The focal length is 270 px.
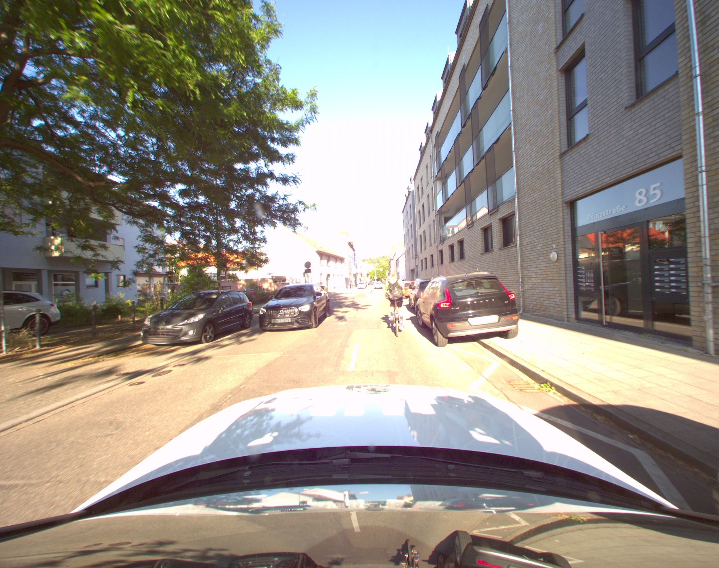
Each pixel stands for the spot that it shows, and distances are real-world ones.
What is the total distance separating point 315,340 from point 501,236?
29.2ft

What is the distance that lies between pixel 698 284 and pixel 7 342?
605 inches

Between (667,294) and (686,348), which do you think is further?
(667,294)

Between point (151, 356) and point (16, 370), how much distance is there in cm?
220

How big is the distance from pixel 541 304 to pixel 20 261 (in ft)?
83.8

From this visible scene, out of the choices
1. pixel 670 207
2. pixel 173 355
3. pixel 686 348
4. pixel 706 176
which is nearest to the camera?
pixel 706 176

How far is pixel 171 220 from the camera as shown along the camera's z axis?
10499 millimetres

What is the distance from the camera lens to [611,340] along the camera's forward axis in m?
5.34

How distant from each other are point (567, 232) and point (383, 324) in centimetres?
614

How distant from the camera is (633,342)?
5.03m

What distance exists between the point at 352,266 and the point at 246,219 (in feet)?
219

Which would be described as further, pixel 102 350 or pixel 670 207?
pixel 102 350

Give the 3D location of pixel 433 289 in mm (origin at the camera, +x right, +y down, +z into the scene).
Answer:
(1802, 171, 7043)

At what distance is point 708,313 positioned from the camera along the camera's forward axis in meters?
4.24

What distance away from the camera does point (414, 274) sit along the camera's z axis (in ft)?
142

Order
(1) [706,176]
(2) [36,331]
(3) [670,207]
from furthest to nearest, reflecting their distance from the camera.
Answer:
(2) [36,331], (3) [670,207], (1) [706,176]

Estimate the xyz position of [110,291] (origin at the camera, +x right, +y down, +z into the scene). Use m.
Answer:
(-19.22, 0.71, 20.35)

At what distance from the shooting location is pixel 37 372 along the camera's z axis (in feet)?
17.2

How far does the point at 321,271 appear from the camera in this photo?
148 ft

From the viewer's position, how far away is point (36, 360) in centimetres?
609

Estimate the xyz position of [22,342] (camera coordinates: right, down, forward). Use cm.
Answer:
(-962, 168, 758)

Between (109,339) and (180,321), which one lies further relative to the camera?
(109,339)

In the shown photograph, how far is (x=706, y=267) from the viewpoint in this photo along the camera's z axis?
13.9 ft
